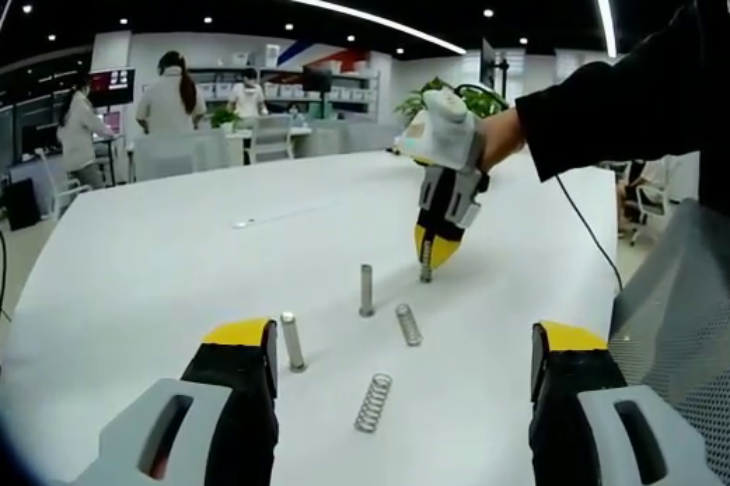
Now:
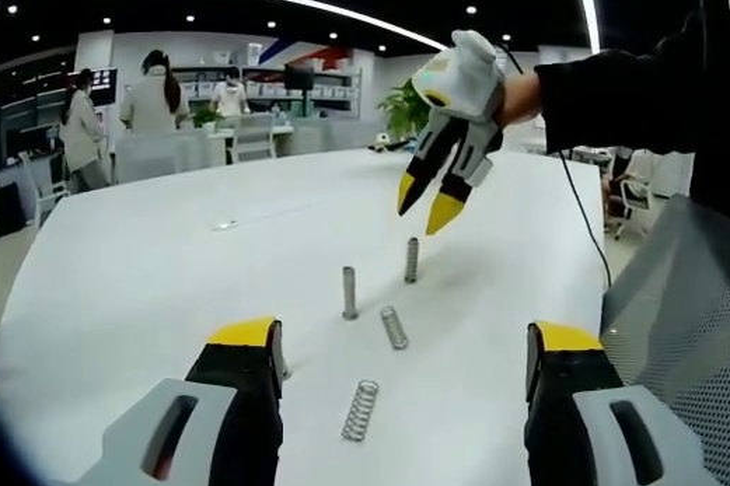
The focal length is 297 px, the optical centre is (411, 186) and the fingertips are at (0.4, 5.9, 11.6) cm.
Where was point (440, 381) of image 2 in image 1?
[451, 377]
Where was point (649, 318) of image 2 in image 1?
[656, 322]
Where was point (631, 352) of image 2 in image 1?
[638, 354]
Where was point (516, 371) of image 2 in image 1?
[523, 371]
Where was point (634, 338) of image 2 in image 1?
[641, 340]
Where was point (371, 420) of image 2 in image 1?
[383, 413]
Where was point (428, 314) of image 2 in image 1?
[441, 312]
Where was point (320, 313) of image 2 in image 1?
[336, 309]
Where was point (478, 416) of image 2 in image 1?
[486, 413]
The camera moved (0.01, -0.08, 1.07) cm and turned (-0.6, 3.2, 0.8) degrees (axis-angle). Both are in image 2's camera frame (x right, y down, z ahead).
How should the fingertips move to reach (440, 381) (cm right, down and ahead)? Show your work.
In image 1: (451, 377)
Lens distortion: too large to triangulate
Depth by eye ≈ 20.5 cm
Right of the camera ≈ 2.4 cm
Down from the camera ≈ 16.0 cm
From the fingertips = (right, down, depth) - fingertips = (2.4, 16.0, 20.5) - (0.4, 5.9, 11.6) = (2.0, 10.1, 8.9) cm
Between the fingers? no
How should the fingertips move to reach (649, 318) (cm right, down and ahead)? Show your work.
In image 1: (656, 322)
Lens distortion: too large to triangulate
Depth by eye ≈ 20.6 cm
Right of the camera ≈ 24.3 cm
Down from the camera ≈ 13.5 cm
From the fingertips = (right, down, depth) - fingertips = (24.3, 13.5, 20.6) - (0.4, 5.9, 11.6) = (23.9, 7.6, 9.0) cm
Between the fingers? no
